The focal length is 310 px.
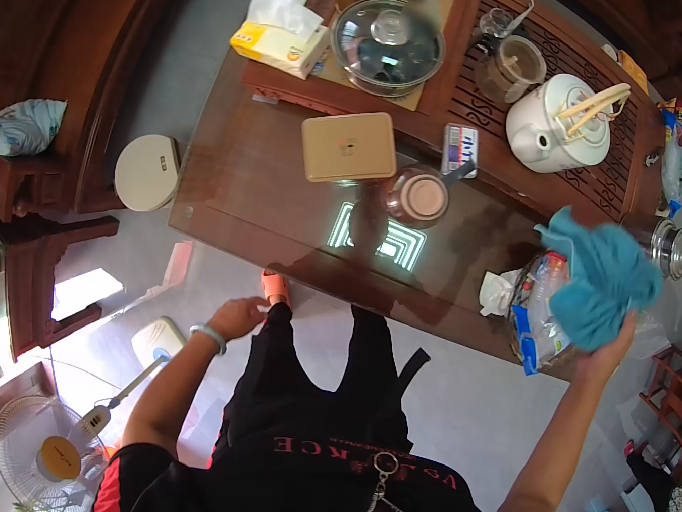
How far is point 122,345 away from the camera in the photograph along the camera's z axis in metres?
1.309

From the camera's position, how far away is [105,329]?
4.522ft

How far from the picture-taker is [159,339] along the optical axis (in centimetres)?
122.9

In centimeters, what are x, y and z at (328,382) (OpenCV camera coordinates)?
(-4.2, 48.1, 111.0)

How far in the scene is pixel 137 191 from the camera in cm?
77.2

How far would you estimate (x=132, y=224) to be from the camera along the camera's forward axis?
1155mm

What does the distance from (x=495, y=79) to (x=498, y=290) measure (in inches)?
16.86

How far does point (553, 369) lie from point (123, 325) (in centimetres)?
180.4

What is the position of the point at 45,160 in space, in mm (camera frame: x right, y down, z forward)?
(-1027, -344, 668)

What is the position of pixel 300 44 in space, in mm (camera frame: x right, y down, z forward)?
(-55, -321, 388)

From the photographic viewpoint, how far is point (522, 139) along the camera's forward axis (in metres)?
0.378

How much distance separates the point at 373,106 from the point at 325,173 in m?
0.157

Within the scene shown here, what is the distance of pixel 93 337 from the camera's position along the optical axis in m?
1.402

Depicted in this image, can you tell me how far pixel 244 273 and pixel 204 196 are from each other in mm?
660

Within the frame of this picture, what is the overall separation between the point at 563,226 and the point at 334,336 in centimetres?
93.1

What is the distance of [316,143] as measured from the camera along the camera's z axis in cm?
41.2

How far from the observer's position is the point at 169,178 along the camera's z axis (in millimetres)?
781

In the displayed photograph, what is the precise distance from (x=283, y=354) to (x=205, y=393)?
2.788 feet
